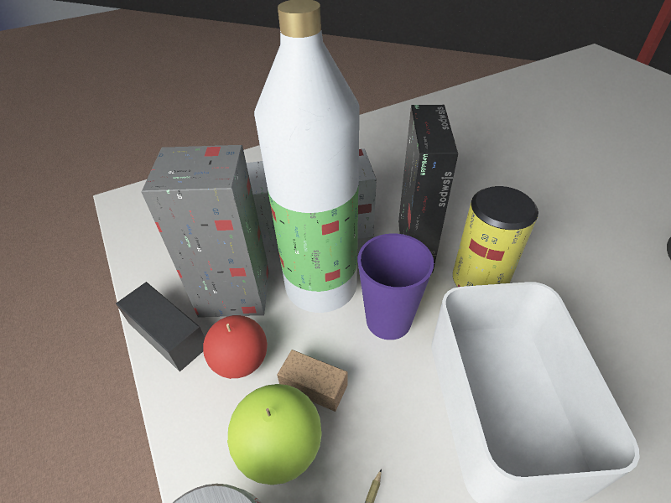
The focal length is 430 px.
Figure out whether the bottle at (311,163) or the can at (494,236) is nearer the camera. The bottle.
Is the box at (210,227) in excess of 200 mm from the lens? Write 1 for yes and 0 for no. 1
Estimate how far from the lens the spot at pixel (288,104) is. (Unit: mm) 328 mm.
